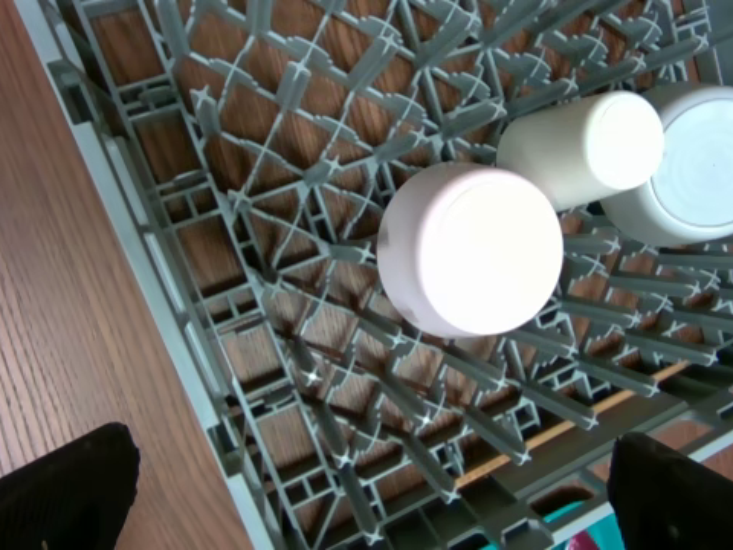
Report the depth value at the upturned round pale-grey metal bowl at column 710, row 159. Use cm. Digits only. 31.5
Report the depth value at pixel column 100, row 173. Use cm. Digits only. 22.5
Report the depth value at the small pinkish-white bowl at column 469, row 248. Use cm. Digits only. 28.8
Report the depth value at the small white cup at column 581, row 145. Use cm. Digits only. 28.5
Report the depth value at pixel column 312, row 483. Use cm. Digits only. 37.0
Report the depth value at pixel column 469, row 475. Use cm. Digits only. 37.5
